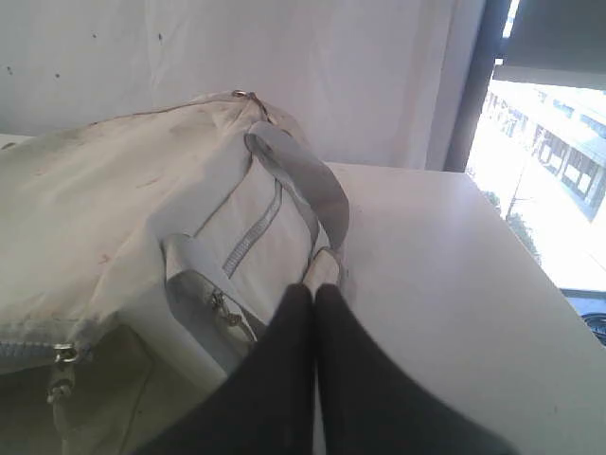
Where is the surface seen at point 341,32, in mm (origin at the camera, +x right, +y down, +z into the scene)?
(60, -262, 709)

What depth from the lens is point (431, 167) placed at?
84.8 centimetres

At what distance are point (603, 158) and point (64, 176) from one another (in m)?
1.073

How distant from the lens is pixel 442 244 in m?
0.564

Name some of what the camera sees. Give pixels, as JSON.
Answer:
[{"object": "window", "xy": [549, 143]}]

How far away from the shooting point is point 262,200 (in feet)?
1.216

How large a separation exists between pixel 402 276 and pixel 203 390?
315mm

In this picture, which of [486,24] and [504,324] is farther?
[486,24]

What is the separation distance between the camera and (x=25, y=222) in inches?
11.83

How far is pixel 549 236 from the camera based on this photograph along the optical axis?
113.1 cm

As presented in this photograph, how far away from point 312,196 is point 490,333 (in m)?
0.206

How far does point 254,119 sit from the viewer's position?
417 mm

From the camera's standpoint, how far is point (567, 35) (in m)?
0.868

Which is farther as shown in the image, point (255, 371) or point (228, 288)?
point (228, 288)

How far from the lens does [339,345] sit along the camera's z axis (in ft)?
0.283

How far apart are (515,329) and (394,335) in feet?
0.383

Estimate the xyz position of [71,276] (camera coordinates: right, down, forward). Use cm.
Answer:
(-10.9, 3.3, 22.3)

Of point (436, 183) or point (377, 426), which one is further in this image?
point (436, 183)
